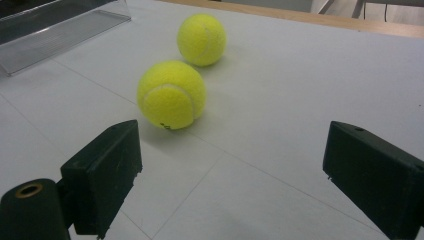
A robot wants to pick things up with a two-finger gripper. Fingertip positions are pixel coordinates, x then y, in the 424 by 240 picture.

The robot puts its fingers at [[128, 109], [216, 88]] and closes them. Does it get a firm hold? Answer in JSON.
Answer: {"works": true}

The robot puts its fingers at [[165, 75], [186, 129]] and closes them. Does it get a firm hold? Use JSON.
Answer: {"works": true}

